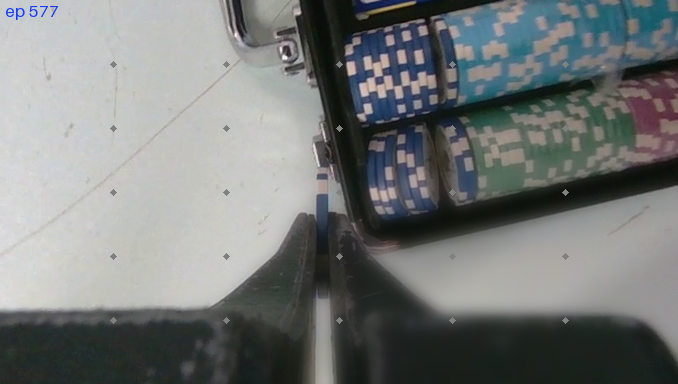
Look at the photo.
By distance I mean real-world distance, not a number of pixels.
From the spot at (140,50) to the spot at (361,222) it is 5.2 inches.
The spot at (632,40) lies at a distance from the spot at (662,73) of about 1.2 inches.
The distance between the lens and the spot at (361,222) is 8.6 inches.
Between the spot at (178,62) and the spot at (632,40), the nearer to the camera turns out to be the spot at (632,40).
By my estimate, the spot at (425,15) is 8.1 inches from the camera.
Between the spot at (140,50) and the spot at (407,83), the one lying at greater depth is the spot at (140,50).
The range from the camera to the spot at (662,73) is 8.3 inches.
